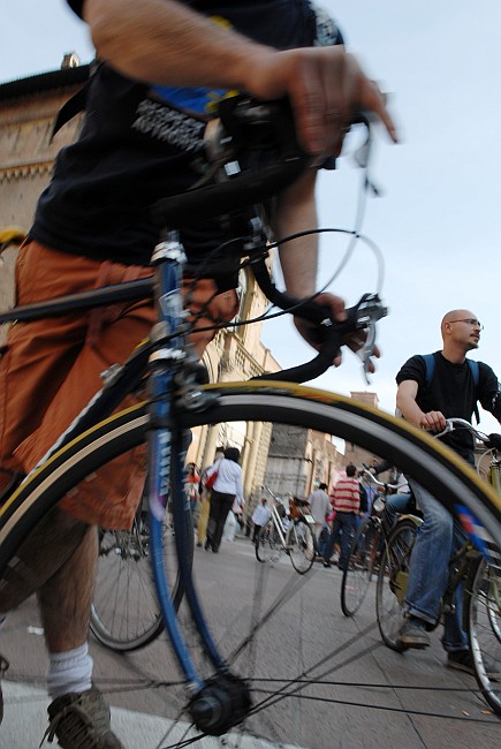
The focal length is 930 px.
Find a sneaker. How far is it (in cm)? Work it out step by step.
Location: (81, 721)
Endpoints: (47, 709), (123, 747)
Size in the image = √((123 − 47)² + (747 − 709)²) = 85 px
Physical size ≈ 11.9 cm
Distance = focal length × physical size ÷ size in the image = 930 × 11.9 ÷ 85 = 130.2 cm
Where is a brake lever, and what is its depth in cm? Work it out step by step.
Location: (366, 326)
Endpoints: (367, 384), (369, 294)
Size in the image = √((369 − 367)² + (384 − 294)²) = 90 px
Physical size ≈ 11.8 cm
Distance = focal length × physical size ÷ size in the image = 930 × 11.8 ÷ 90 = 121.9 cm
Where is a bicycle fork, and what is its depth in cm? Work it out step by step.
Location: (166, 484)
Endpoints: (156, 249), (207, 733)
Size in the image = √((207 − 156)² + (733 − 249)²) = 487 px
Physical size ≈ 59.0 cm
Distance = focal length × physical size ÷ size in the image = 930 × 59.0 ÷ 487 = 112.7 cm
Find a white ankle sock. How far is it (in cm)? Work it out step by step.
Location: (69, 672)
Endpoints: (50, 694), (88, 645)
Size in the image = √((88 − 50)² + (694 − 645)²) = 62 px
Physical size ≈ 8.9 cm
Distance = focal length × physical size ÷ size in the image = 930 × 8.9 ÷ 62 = 133.5 cm
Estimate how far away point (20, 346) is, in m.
1.387
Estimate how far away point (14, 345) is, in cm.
139.9
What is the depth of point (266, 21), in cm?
133.9
